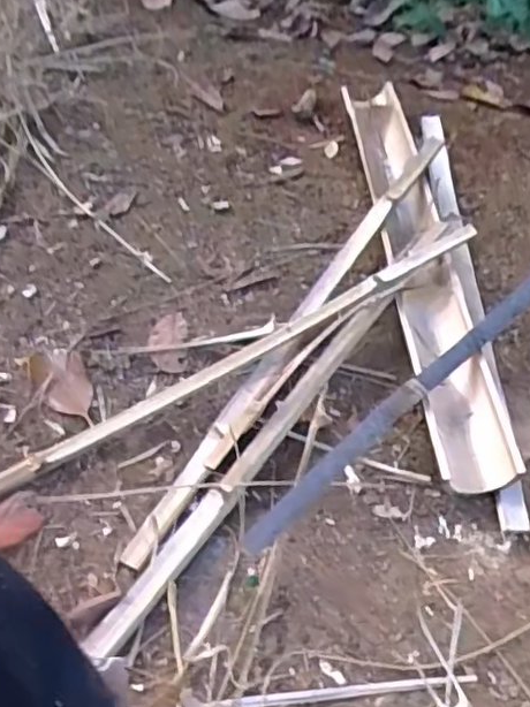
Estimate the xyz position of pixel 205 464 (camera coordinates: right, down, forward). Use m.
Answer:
(-0.074, 0.139, 0.840)

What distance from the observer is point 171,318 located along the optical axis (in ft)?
3.375

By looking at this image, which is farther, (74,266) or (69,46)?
(69,46)

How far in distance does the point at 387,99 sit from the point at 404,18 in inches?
18.48

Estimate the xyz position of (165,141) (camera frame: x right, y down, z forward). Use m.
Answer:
(-0.191, -0.407, 1.339)

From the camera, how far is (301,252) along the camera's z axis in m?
1.127

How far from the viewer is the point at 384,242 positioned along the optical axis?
109.4 cm

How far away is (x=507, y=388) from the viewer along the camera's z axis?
3.153ft

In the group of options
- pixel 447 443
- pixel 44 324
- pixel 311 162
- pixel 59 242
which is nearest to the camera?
pixel 447 443

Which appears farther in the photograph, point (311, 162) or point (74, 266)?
point (311, 162)

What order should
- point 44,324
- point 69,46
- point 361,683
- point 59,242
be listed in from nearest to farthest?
1. point 361,683
2. point 44,324
3. point 59,242
4. point 69,46

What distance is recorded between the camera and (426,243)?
3.415 ft

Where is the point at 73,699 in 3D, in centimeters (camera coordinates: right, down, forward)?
(-6.9, 12.5, 23.9)

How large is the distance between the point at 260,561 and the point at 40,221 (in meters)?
0.699

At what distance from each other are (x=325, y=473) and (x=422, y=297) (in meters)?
0.372

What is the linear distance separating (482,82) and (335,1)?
0.445m

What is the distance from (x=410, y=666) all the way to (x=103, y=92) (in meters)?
1.223

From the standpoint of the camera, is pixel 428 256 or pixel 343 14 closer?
pixel 428 256

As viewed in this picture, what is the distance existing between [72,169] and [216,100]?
38.7 cm

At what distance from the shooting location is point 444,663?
71.8 centimetres

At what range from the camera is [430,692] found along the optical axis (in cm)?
69.8

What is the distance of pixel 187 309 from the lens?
1.045 m

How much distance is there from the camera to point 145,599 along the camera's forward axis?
0.743m
